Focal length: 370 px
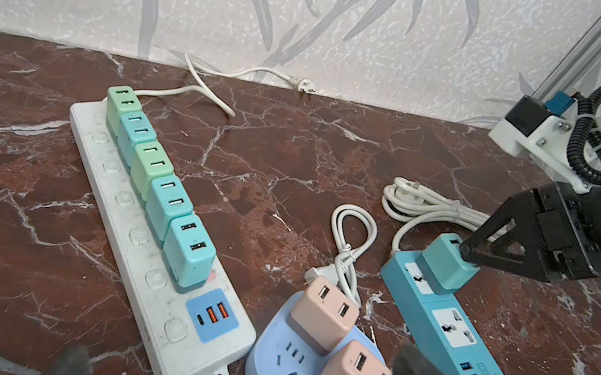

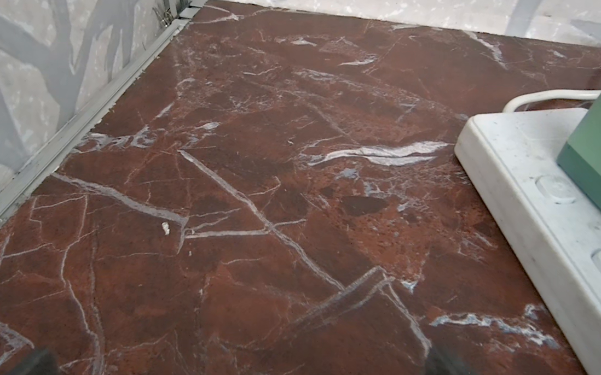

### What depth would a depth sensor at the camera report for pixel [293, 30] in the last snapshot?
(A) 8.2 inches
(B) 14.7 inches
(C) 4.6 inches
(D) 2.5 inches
B

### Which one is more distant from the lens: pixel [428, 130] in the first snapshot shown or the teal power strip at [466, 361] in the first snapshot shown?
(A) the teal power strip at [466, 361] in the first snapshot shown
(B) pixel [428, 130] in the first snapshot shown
B

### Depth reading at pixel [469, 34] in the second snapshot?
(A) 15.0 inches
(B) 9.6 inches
A

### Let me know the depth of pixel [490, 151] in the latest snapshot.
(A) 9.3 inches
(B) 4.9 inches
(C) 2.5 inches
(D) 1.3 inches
A

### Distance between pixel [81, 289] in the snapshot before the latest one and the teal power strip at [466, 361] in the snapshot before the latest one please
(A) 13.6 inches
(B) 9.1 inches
A

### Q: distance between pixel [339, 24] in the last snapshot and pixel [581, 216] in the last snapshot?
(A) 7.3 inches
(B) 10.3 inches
B

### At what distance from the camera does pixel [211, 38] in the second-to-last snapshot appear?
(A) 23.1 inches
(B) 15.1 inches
A

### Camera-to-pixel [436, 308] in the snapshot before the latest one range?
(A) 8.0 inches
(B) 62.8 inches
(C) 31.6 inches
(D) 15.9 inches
D

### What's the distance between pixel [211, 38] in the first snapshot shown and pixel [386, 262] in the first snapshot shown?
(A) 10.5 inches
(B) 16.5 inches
B

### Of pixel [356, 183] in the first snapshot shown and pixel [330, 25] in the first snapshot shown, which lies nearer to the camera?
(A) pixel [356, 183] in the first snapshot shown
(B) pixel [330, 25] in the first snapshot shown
A

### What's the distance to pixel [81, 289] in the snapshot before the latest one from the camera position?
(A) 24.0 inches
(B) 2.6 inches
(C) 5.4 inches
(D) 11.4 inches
D

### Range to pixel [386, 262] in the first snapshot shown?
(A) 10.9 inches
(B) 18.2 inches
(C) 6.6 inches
B

